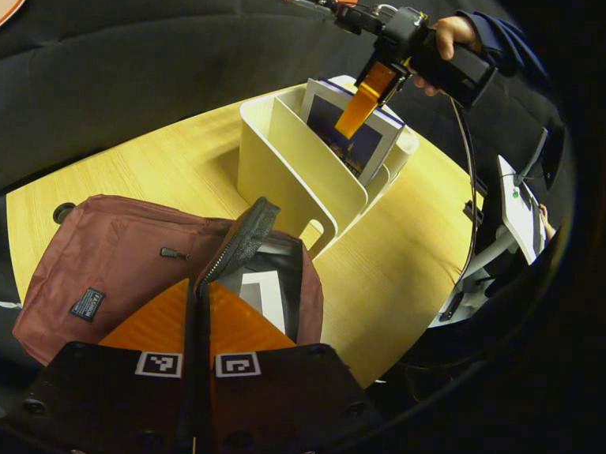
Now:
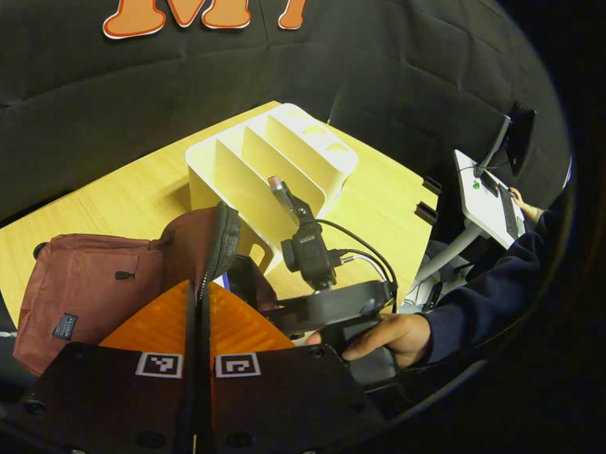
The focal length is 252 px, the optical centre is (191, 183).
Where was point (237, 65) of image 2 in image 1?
[292, 33]
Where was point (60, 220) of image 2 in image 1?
[88, 180]
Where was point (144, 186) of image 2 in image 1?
[185, 149]
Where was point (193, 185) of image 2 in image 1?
[244, 148]
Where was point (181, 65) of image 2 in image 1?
[235, 23]
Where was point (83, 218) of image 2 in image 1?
[114, 179]
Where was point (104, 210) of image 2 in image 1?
[138, 172]
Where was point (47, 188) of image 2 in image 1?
[77, 144]
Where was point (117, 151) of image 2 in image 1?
[158, 111]
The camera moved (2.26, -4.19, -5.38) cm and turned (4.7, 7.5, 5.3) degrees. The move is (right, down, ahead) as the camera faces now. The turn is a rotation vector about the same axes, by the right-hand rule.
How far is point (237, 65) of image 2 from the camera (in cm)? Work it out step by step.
In image 1: (292, 33)
Lens distortion: too large to triangulate
Estimated depth ≈ 61.5 cm
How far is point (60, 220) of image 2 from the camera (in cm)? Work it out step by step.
In image 1: (88, 180)
Lens distortion: too large to triangulate
Estimated depth ≈ 53.7 cm
